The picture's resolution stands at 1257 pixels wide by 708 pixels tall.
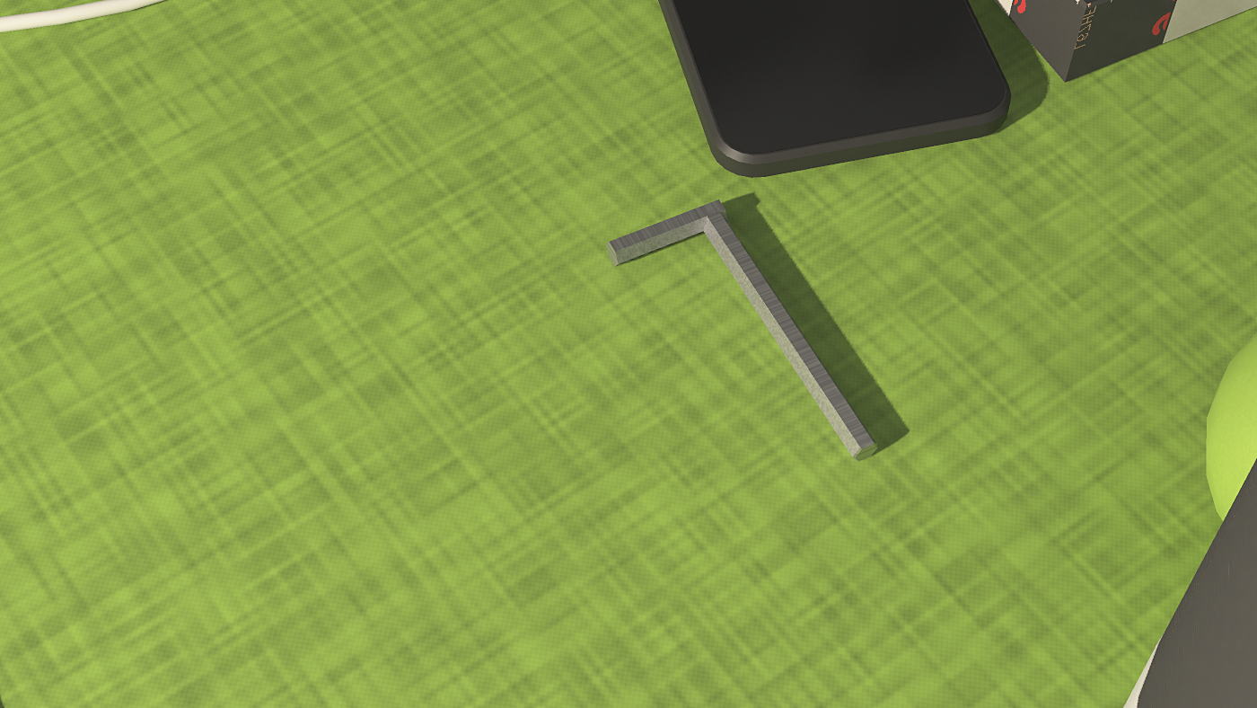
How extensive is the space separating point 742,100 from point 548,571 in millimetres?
134

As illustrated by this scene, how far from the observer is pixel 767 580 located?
396 mm

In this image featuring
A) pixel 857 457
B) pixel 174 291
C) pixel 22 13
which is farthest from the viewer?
pixel 22 13

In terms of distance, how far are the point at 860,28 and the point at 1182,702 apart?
0.311 meters

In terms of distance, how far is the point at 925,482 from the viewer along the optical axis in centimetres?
41.0

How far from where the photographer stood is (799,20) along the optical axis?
0.478 metres

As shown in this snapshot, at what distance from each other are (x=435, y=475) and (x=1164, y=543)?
0.514 feet

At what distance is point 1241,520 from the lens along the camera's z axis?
0.581ft

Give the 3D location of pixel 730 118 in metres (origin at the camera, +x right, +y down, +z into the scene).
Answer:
(0.025, -0.057, 0.459)

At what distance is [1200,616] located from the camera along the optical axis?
18.6 cm

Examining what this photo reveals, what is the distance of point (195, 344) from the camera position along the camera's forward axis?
43.0 centimetres

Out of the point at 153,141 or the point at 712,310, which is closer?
the point at 712,310

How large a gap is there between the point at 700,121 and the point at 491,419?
99 mm

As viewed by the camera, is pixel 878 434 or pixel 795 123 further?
pixel 795 123

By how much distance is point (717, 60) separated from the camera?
0.470 m

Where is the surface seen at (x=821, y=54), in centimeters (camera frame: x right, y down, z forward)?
(4.8, -7.5, 47.2)

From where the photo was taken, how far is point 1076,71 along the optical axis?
18.71 inches
